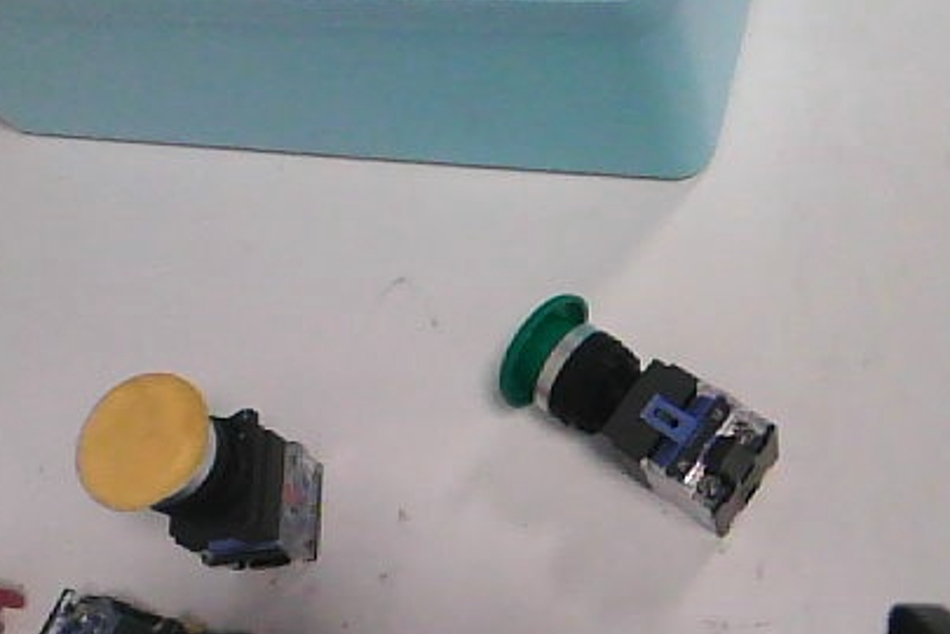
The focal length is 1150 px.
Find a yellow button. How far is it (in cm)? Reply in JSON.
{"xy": [141, 447], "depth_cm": 30.1}
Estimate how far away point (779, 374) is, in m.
0.343
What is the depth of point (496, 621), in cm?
33.5
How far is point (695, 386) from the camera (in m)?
0.314
